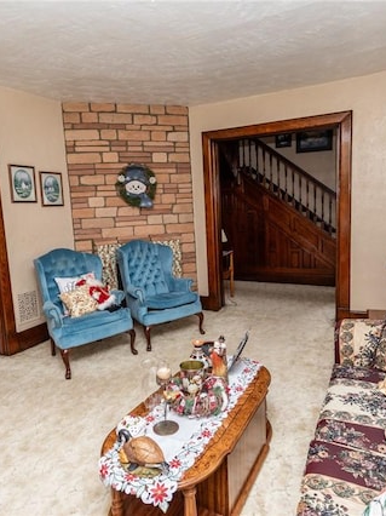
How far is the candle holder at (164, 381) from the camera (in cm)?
168.1
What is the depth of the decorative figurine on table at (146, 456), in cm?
134.6
